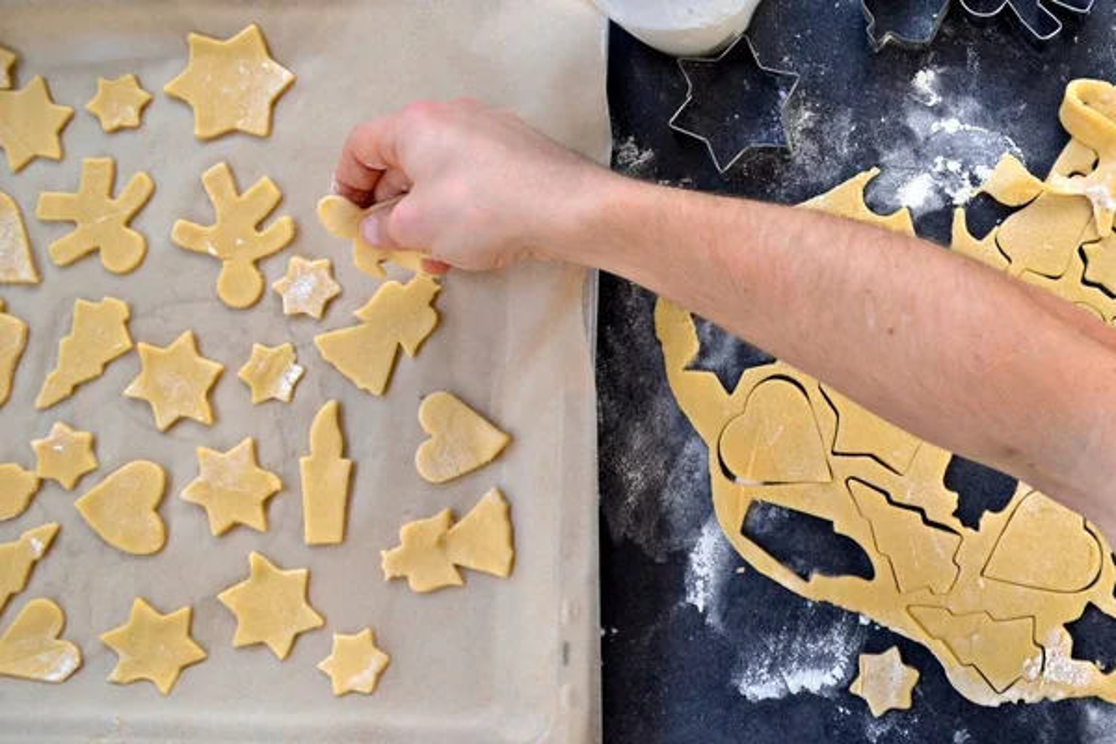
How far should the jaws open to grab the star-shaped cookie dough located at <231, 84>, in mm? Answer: Approx. 67 millimetres.
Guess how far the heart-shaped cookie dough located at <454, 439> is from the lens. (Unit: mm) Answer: Approx. 859 millimetres.
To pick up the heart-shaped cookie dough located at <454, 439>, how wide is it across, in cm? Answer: Approx. 4.7 centimetres.
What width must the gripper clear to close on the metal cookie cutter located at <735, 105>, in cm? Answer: Approx. 7.1 centimetres.
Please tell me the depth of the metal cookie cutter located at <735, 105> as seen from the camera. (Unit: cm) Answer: Approx. 89.2 centimetres.
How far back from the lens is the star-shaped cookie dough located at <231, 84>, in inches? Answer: Approx. 35.8 inches.
